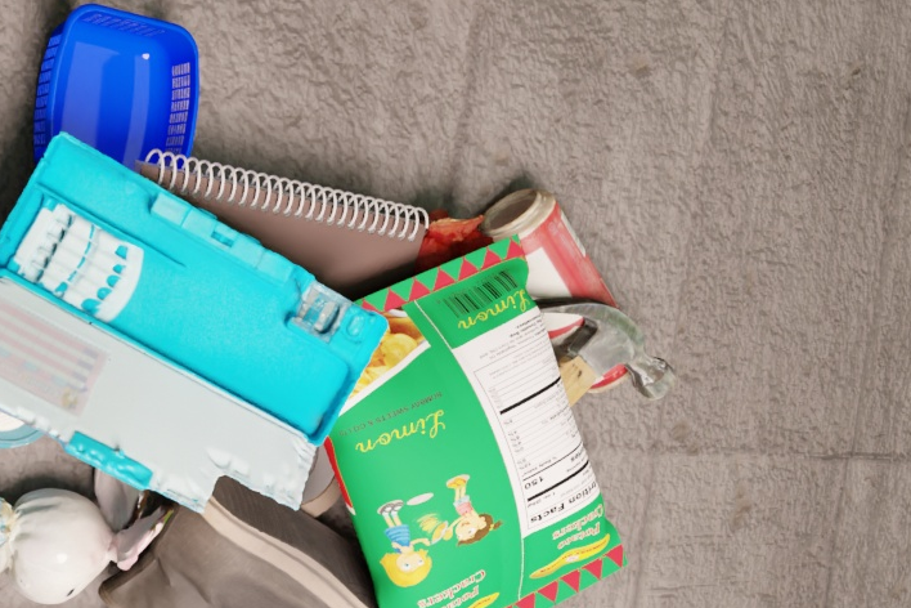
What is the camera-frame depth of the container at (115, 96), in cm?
75.2
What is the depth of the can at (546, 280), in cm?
93.2
